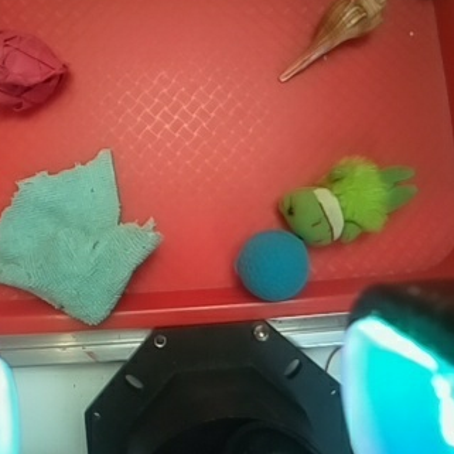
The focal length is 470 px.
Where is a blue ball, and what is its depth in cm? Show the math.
Location: (275, 265)
Edge pixels: (269, 229), (276, 300)
Apparent size = √((276 − 269)² + (300 − 229)²) = 71 px
True size ≈ 4.0 cm
Distance = focal length × true size / apparent size = 470 × 4.0 / 71 = 26.5 cm
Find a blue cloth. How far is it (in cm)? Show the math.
Location: (67, 241)
Edge pixels: (32, 293), (115, 176)
Apparent size = √((115 − 32)² + (293 − 176)²) = 143 px
True size ≈ 8.2 cm
Distance = focal length × true size / apparent size = 470 × 8.2 / 143 = 27.0 cm
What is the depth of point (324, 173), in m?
0.293
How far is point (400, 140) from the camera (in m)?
0.297
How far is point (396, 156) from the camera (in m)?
0.296
